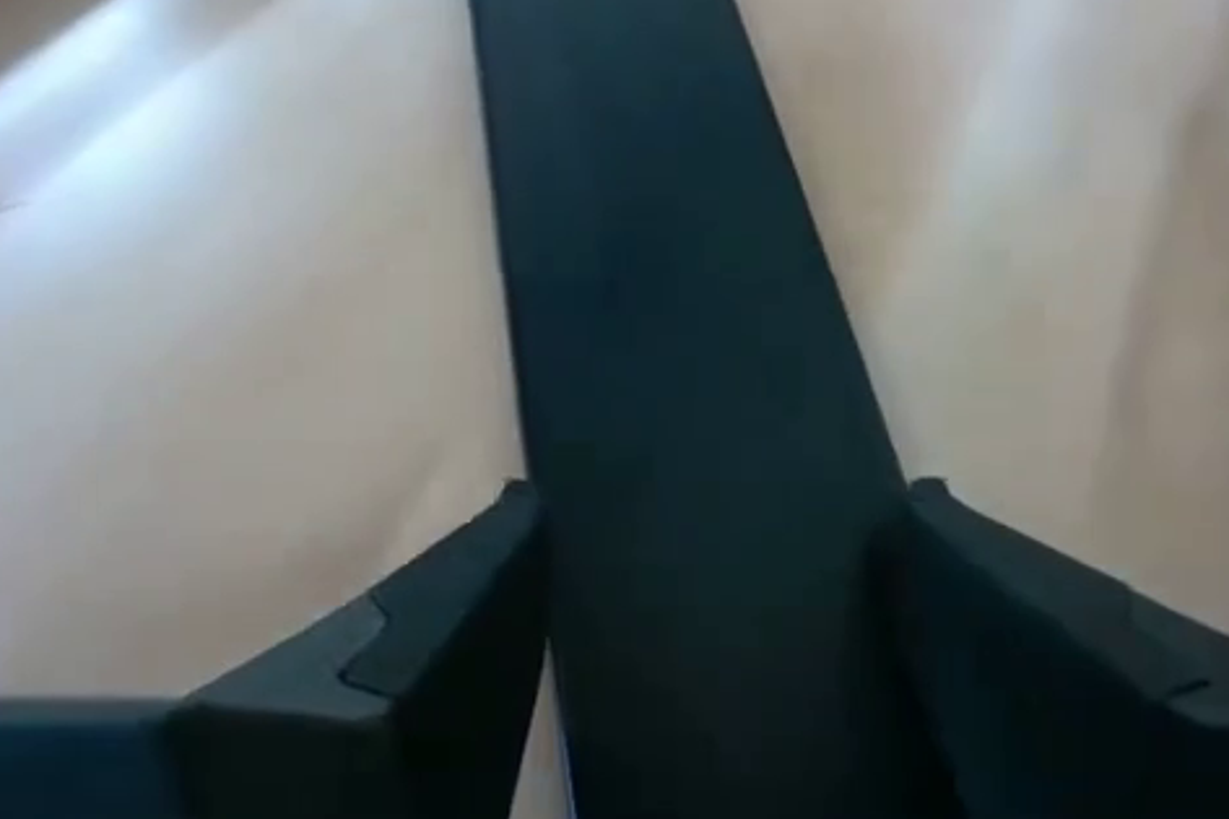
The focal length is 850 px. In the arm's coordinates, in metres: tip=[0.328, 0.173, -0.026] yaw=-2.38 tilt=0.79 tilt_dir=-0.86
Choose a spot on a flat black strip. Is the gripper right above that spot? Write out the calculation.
Flat black strip: at (676, 393)
Spot straight below the gripper: (720, 521)
Offset right in the image ≈ -0.007 m
Offset up in the image ≈ 0.010 m
Image right, in the arm's axes = (cos(yaw), sin(yaw)) = (cos(-2.38), sin(-2.38)) = (-0.724, -0.690)
Image up, in the arm's axes = (-sin(yaw), cos(yaw)) = (0.690, -0.724)
Move = offset right * image right + offset up * image up = -0.007 * (-0.724, -0.690) + 0.010 * (0.690, -0.724) = (0.012, -0.002) m
New position = tip + move = (0.328, 0.173) + (0.012, -0.002) = (0.340, 0.171) m
Distance to move = sqrt(0.012^2 + (-0.002)^2) = 0.012 m
Lined up (within 0.02 m)? 0.012 < 0.02, so yes
